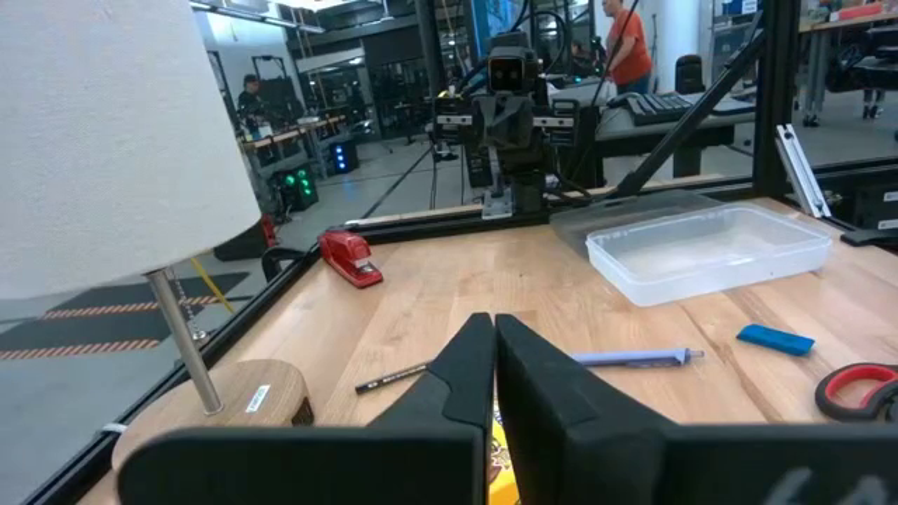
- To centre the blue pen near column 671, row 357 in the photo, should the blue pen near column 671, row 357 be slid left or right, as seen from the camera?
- Left.
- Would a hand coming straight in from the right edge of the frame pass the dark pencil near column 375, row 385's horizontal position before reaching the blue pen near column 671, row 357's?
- No.
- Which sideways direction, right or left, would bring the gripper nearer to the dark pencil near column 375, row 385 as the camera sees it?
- Left.
